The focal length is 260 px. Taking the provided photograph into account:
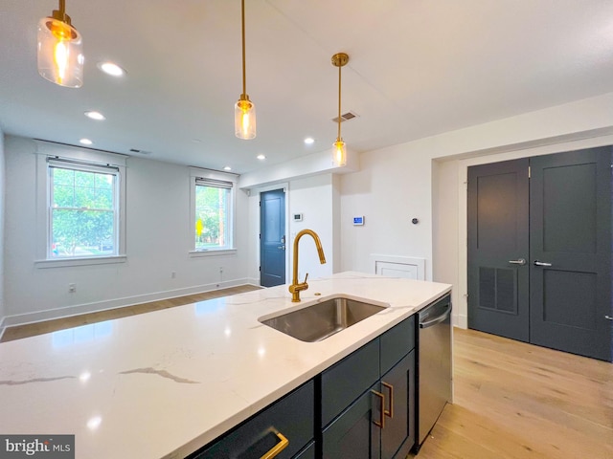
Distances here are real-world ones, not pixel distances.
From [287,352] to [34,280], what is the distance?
466 centimetres

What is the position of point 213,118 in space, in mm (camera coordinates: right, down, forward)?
(-1049, -1253, 2895)

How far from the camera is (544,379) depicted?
2285 millimetres

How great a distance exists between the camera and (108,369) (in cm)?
79

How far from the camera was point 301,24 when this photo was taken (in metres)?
1.58

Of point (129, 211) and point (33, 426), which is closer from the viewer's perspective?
point (33, 426)

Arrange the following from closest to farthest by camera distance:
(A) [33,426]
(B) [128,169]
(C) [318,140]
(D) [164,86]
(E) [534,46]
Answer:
(A) [33,426] < (E) [534,46] < (D) [164,86] < (C) [318,140] < (B) [128,169]

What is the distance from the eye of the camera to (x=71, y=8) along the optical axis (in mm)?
1436

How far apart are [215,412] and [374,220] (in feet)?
12.2

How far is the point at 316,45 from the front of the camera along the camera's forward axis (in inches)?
69.2

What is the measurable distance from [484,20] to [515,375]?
284cm

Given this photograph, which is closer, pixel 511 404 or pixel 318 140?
pixel 511 404

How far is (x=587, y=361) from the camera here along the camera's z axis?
256cm

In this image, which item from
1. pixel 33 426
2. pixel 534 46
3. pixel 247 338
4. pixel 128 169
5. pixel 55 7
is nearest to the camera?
pixel 33 426

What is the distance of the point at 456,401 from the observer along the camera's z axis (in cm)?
204

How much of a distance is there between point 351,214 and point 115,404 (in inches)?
157

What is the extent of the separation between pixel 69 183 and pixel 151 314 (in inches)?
160

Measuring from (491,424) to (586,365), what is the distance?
1580mm

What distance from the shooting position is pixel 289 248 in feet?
16.8

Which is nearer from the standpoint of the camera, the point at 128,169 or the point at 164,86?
the point at 164,86

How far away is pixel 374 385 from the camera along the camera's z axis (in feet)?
3.71

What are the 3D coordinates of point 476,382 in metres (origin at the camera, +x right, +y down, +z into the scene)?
(1.49, 1.34, 2.25)

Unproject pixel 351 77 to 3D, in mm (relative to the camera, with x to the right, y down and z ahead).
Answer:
(370, -1260, 2139)
